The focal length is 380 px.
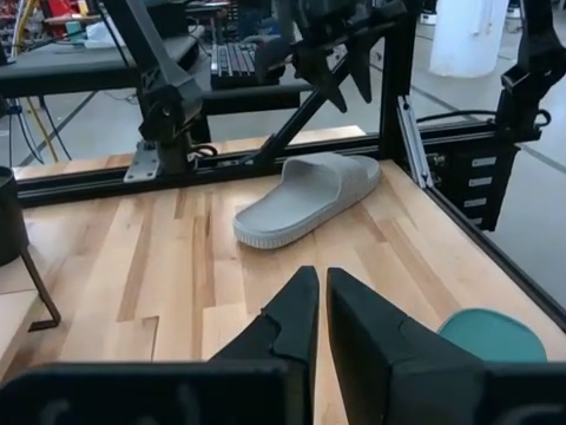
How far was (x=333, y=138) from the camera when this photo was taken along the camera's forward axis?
0.697 metres

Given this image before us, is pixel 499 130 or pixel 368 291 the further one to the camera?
pixel 499 130

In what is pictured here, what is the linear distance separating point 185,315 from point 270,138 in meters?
0.325

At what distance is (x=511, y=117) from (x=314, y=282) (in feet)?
2.323

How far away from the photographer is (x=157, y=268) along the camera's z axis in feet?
1.459

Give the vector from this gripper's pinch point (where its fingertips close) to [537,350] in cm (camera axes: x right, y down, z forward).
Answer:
(18.3, 8.5, 17.7)

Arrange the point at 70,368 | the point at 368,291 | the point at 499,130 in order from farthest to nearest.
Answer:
the point at 499,130 > the point at 368,291 > the point at 70,368

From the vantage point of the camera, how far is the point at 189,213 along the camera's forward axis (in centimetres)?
54.2

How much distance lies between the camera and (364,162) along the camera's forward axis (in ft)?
1.902

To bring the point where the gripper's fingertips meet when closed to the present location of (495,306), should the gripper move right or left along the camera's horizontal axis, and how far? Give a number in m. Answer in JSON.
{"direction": "right", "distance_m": 0.197}

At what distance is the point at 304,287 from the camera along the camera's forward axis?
0.292 ft

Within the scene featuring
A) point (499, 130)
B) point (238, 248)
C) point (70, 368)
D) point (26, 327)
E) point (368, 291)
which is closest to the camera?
point (70, 368)

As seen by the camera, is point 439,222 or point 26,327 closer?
point 26,327

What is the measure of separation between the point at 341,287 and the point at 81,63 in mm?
892

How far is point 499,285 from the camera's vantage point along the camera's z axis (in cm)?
39.1

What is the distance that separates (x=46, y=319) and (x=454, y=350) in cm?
43.1

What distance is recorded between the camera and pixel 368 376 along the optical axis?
6.7cm

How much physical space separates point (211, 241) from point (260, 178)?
173mm

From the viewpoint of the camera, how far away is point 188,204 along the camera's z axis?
56.2 centimetres

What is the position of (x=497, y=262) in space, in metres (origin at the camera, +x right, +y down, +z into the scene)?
(0.237, 0.056, 0.418)

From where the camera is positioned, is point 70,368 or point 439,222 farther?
point 439,222

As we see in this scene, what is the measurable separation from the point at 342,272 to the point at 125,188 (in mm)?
560

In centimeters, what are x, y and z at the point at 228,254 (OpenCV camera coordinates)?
(-6.5, 5.0, 45.8)

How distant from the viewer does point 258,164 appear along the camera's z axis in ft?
2.007

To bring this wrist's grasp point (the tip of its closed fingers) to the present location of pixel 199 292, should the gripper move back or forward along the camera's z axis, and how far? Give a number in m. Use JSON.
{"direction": "forward", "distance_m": 0.298}

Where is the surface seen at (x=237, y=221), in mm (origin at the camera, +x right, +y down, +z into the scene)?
(-56, 11, 477)

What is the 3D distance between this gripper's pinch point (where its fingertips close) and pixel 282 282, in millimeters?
308
